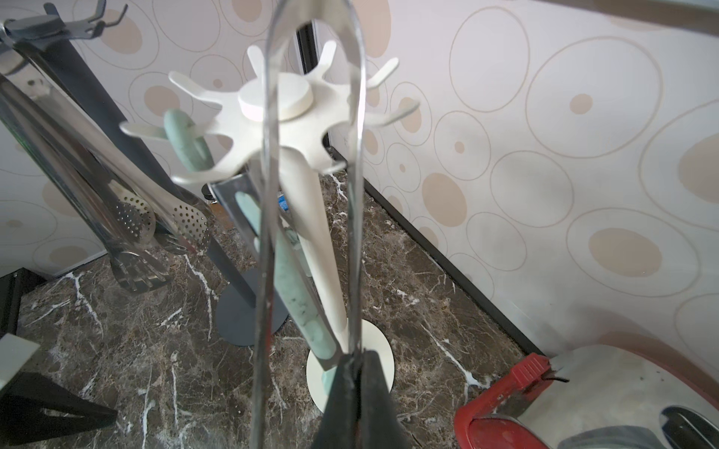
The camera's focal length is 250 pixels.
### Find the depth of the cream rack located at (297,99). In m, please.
0.093 m.

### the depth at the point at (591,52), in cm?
22.1 cm.

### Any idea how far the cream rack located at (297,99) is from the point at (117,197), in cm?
24.5 cm.

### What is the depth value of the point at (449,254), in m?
0.525 m.

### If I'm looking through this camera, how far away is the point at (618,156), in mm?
238 mm.

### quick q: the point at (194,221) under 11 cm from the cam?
No.

